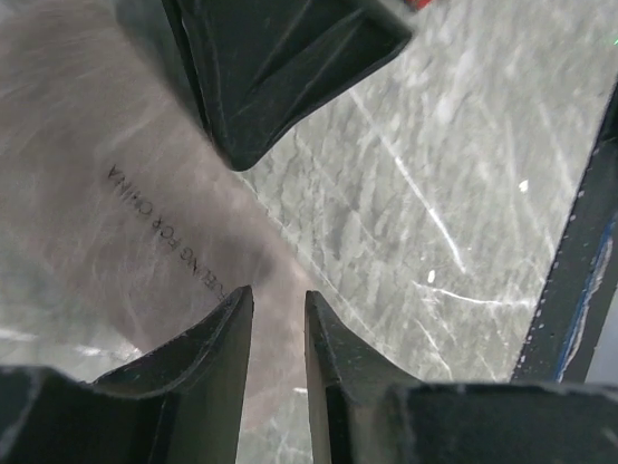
Point (193, 446): more than 10 centimetres from the lens or not?
Answer:
No.
Am I right that point (586, 226) is closer to the camera than point (115, 269), or not?
Answer:
No.
Guess how far point (61, 313) is from the lens.
Answer:
Roughly 16.0 centimetres.
Depth of point (451, 260) from the viewer?
Answer:
Roughly 28.3 centimetres.
I want to know how far point (430, 212) is from the camera.
Answer:
Roughly 26.5 centimetres.
what is distance of point (582, 286) to the camera
Answer:
Roughly 38.3 centimetres.
how far is it point (115, 269) to point (586, 226)
Answer:
Roughly 37.3 centimetres.
Measure how far point (430, 212) and point (582, 286) are from each other.
Answer:
Roughly 21.2 centimetres.
